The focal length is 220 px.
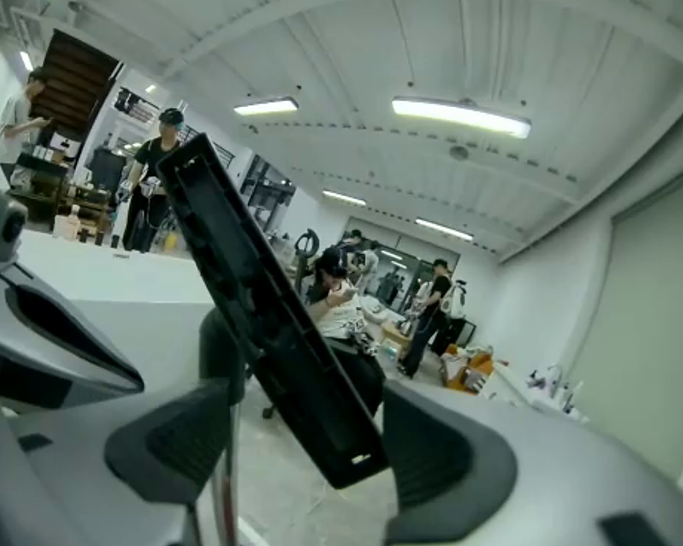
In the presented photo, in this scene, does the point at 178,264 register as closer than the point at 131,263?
No

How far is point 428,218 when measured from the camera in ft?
14.909

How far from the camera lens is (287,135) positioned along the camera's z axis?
11.454 feet

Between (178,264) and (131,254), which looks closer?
(131,254)

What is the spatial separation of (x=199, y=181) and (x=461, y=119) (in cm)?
223.9

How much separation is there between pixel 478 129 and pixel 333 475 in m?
2.888

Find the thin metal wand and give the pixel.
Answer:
(223, 478)

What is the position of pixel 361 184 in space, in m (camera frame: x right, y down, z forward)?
(0.488, -1.990, 4.912)

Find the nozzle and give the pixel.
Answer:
(265, 318)

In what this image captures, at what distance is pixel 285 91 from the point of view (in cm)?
245.4

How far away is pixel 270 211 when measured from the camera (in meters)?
4.873

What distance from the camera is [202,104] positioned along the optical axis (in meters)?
3.171

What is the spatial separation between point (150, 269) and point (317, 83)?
268.0 cm

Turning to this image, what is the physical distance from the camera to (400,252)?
482.0 centimetres

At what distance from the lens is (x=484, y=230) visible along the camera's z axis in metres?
4.045

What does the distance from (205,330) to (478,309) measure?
17.855ft

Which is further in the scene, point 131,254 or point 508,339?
point 508,339

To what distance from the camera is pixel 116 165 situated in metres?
2.100

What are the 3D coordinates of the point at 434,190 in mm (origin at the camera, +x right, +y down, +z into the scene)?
(1727, -1485, 3920)
